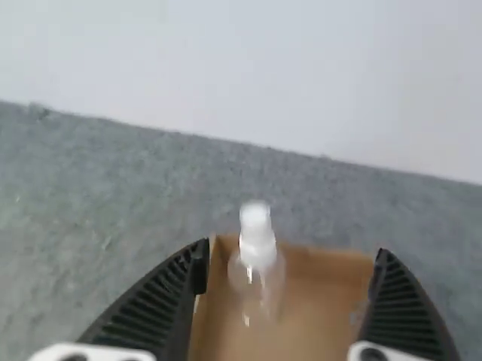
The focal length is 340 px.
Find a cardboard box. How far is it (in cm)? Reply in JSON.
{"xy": [327, 281], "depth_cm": 31.6}
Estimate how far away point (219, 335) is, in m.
0.28
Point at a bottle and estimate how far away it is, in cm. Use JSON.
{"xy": [257, 266], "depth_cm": 21.0}
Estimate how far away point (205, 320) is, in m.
0.29
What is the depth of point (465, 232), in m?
0.36
